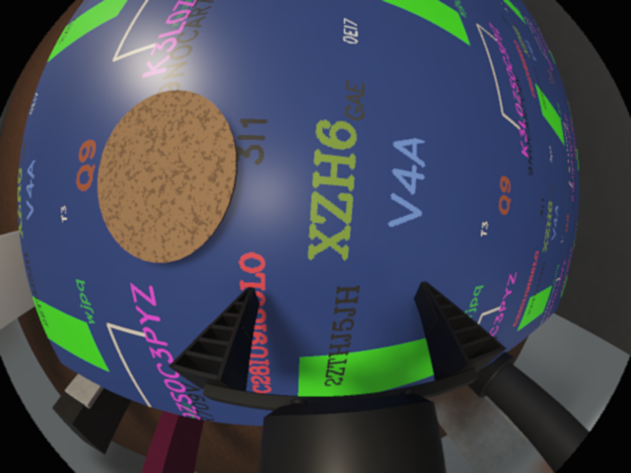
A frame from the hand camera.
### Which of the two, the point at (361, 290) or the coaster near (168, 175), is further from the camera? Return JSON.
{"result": "point at (361, 290)"}

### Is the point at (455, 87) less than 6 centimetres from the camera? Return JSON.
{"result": false}

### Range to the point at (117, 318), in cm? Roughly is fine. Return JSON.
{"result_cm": 10}

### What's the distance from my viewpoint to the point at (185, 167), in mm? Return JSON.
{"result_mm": 92}

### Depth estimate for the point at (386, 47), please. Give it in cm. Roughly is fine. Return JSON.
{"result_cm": 10}

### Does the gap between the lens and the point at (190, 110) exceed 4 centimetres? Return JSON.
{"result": true}

